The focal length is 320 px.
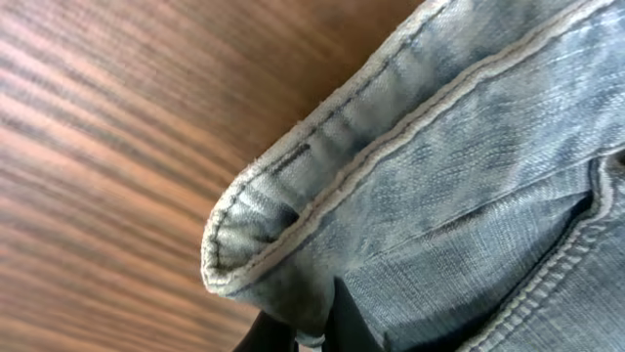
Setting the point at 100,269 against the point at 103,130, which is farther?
the point at 100,269

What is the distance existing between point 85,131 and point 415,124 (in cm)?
7.5

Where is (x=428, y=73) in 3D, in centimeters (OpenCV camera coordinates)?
(2.6, -2.3, 7.0)

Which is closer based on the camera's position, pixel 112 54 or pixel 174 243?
pixel 112 54

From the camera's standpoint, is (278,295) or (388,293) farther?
(388,293)

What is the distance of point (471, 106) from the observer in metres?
0.073

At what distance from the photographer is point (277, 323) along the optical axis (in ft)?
0.212

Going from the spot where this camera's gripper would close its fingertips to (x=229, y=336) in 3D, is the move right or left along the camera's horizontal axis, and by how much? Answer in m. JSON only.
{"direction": "left", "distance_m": 0.030}

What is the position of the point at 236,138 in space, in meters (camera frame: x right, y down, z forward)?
(-0.018, -0.009, 0.075)

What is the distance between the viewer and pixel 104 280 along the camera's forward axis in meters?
0.094

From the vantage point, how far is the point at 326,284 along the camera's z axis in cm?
8.6

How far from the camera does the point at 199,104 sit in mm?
70

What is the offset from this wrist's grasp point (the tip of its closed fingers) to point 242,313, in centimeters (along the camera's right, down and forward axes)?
(-2.3, 1.4, 1.4)

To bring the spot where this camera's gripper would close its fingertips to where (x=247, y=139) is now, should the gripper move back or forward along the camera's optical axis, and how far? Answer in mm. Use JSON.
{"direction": "back", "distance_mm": 20}

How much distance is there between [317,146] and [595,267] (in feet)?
0.349

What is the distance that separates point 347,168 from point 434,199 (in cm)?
2.7

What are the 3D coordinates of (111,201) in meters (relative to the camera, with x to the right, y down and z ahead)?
(-0.051, 0.006, 0.080)

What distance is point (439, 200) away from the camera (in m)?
0.088

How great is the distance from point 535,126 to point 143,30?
0.294 feet

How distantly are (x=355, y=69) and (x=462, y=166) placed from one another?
3.8cm

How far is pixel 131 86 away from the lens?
0.216 feet

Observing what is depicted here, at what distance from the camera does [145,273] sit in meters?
0.094

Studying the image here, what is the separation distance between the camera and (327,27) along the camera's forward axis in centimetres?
6.5

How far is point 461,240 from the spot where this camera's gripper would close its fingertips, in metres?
0.050

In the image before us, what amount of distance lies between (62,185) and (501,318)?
0.480ft
